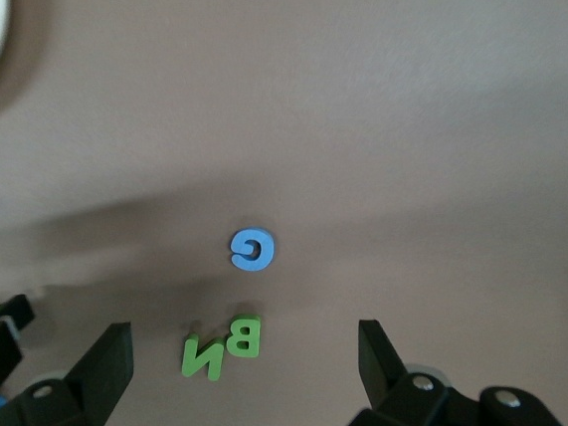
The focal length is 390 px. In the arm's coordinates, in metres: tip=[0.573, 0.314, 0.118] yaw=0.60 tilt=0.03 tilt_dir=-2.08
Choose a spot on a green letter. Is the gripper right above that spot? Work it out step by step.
Green letter: at (243, 343)
Going straight down, the gripper lands at: (259, 249)
Error right in the image ≈ -0.014 m
Error up in the image ≈ -0.077 m
Image right, in the arm's axes = (cos(yaw), sin(yaw)) = (cos(0.60), sin(0.60)) = (0.825, 0.565)
Image up, in the arm's axes = (-sin(yaw), cos(yaw)) = (-0.565, 0.825)
Move = error right * image right + error up * image up = -0.014 * (0.825, 0.565) + (-0.077) * (-0.565, 0.825) = (0.032, -0.071) m
Target = tip + move = (0.573, 0.314) + (0.032, -0.071) = (0.605, 0.243) m
Distance to move = sqrt(0.032^2 + (-0.071)^2) = 0.078 m
Lined up (within 0.02 m)? 0.078 >= 0.02, so no
